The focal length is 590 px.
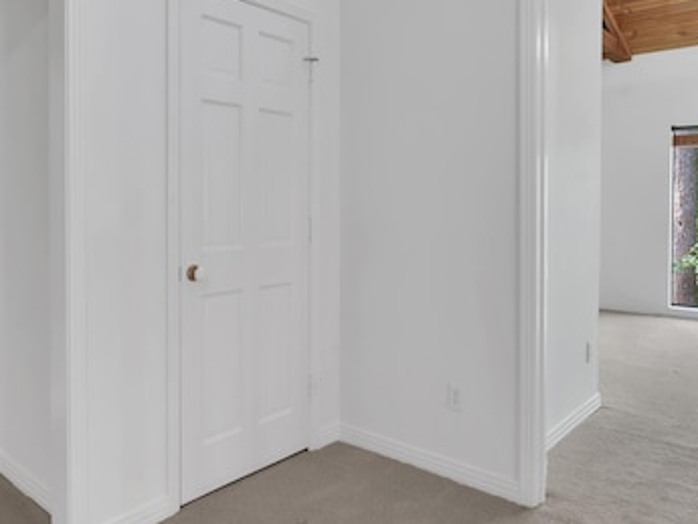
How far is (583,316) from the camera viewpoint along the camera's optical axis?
3739 millimetres

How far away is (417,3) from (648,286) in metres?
5.51

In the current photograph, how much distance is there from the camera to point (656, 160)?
278 inches

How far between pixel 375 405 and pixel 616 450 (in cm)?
123

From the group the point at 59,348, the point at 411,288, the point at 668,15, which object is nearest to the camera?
the point at 59,348

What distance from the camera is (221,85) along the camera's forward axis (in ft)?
7.98

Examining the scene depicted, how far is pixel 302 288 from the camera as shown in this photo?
9.71 feet

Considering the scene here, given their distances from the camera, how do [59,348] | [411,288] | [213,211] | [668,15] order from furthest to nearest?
[668,15] > [411,288] > [213,211] > [59,348]

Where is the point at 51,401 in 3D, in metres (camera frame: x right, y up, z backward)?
(-1.10, -0.51, -2.07)

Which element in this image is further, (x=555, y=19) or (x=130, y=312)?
(x=555, y=19)

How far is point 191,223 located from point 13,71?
110 cm

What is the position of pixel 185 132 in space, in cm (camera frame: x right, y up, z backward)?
(-67, 53, -229)

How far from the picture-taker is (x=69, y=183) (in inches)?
74.9

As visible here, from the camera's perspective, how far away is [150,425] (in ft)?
7.44

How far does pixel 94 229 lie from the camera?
6.56ft

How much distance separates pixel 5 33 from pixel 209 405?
6.33 feet

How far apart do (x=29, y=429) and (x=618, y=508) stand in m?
2.48

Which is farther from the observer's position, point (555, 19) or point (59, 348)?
point (555, 19)

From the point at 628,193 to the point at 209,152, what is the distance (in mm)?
6117

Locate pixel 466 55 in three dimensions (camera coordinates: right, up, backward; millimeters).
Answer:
(505, 923, -2656)

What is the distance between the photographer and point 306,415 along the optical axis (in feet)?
9.96

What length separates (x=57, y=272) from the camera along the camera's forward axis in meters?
1.97

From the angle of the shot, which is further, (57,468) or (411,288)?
(411,288)
